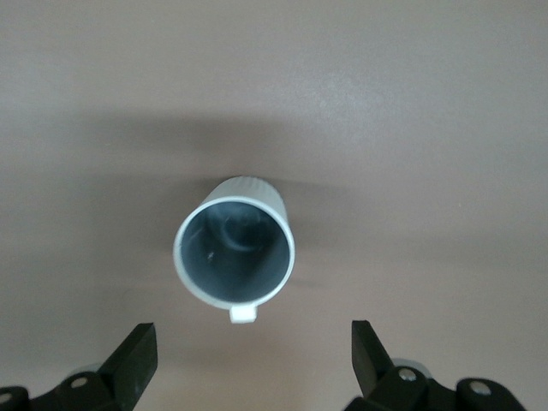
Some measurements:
From the wrist camera, does the cup at pixel [235, 243] show up left or right of the gripper? left
How much approach distance remains between the fingertips and the cup at pixel [235, 243] (cm)? Just the number. 16.5
